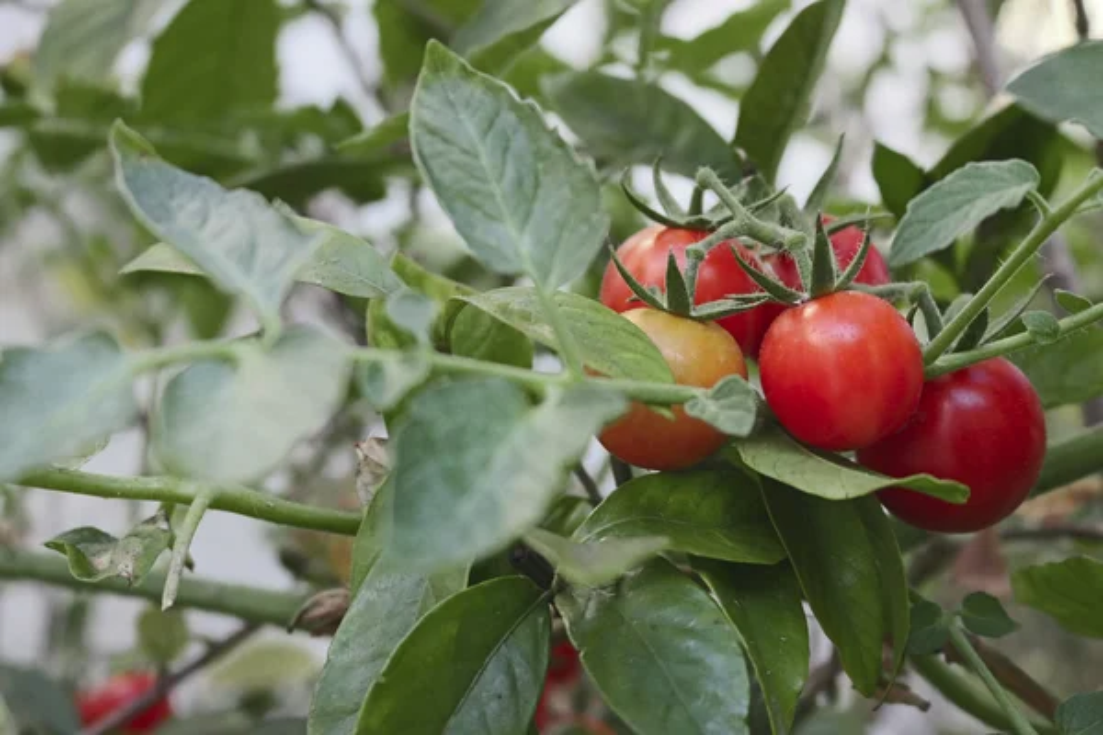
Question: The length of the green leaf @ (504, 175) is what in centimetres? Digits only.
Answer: 4.0

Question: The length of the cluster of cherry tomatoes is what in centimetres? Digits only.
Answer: 7.9

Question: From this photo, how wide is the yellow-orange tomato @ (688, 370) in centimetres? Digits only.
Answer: 2.6

